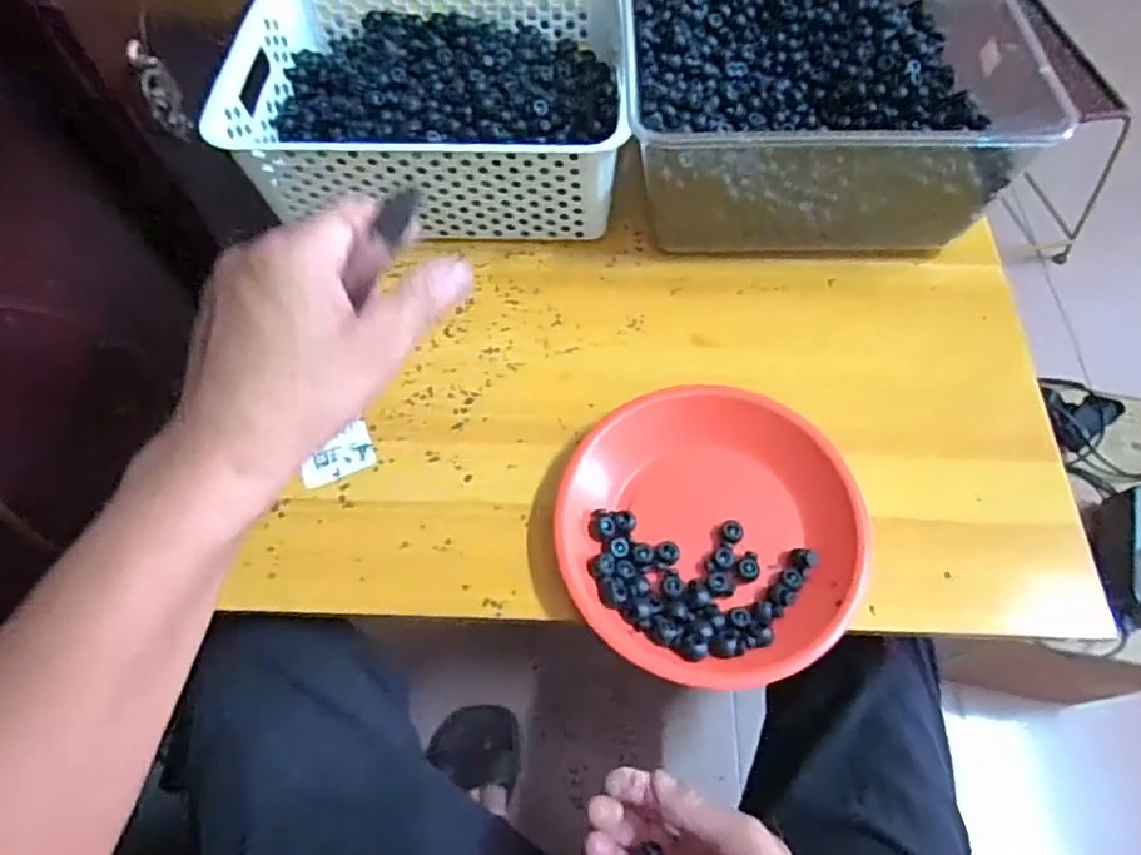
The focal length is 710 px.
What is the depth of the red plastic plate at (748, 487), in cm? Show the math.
Endpoints: (552, 537), (870, 537)
Actual size ≈ 20.5 cm
Size in pixels = 870 - 552 = 318 px
Depth = focal length * actual size / size in pixels = 710 * 20.5 / 318 = 45.8 cm
